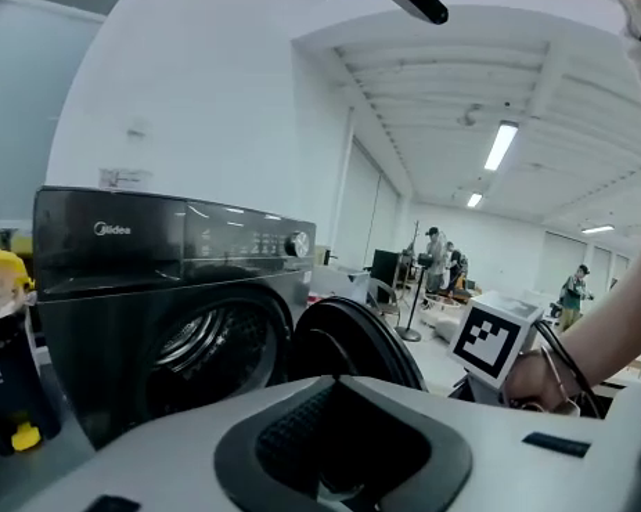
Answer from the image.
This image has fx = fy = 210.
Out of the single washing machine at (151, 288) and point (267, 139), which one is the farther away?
Point (267, 139).
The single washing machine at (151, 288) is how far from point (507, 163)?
~4.1 metres.
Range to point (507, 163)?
~2.5 metres.
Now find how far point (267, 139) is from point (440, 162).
~3.3 metres.
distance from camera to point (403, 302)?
~3.7 metres.
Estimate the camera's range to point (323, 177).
~2.1 metres.
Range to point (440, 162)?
~3.3 metres.
